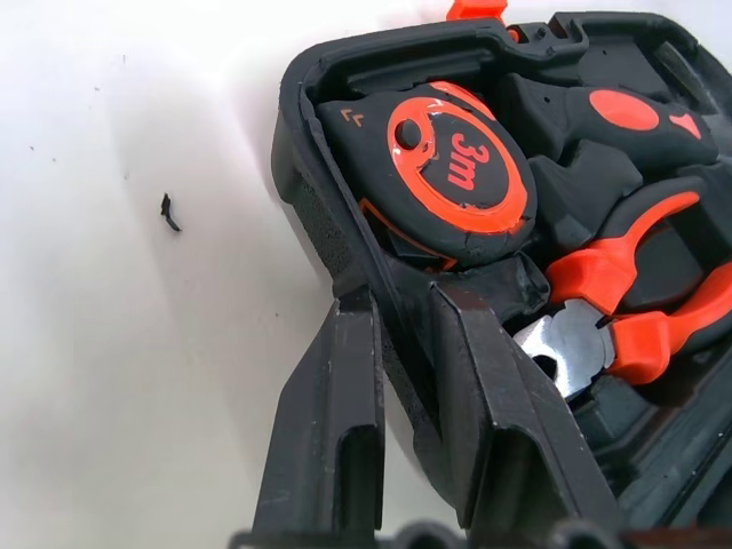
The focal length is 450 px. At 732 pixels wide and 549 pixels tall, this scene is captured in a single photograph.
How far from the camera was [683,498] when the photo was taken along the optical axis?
4.41 inches

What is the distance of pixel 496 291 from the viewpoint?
114 mm

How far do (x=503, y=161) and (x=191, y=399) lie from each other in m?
0.103

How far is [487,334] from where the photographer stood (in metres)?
0.075

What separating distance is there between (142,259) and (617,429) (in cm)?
12.8

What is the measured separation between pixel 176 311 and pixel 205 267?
1.4cm

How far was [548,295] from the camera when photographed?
0.121 m

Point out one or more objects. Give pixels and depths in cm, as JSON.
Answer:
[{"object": "tape measure", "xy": [453, 170], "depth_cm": 11.7}]

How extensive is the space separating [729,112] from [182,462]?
10.26 inches

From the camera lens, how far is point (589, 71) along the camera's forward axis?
17.8 cm

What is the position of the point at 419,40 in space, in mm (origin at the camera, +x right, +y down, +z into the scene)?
(16, -70, 132)

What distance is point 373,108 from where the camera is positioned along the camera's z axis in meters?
0.117

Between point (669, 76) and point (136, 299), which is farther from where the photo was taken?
point (669, 76)

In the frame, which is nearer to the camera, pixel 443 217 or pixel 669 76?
pixel 443 217

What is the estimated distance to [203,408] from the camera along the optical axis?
0.105 m

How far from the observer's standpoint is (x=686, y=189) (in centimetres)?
15.3

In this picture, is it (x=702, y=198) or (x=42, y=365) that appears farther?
(x=702, y=198)

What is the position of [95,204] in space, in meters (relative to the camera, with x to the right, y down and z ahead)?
(-0.068, -0.018, 0.112)
